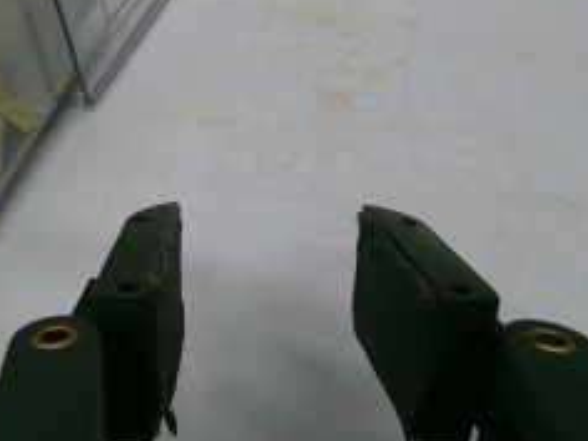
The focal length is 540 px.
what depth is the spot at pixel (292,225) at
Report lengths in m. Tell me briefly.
The distance from the camera to the spot at pixel (292,225) is 0.145 m.

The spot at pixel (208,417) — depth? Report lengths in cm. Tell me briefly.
In camera coordinates, the spot at pixel (208,417) has a depth of 11.4 cm.

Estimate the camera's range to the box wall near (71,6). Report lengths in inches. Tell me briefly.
The depth of the box wall near (71,6) is 5.6 in.

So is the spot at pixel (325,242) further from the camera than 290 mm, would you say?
No

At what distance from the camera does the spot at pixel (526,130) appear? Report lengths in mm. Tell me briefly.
Relative to the camera, the spot at pixel (526,130) sits at a depth of 171 mm.

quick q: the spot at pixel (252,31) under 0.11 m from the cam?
No

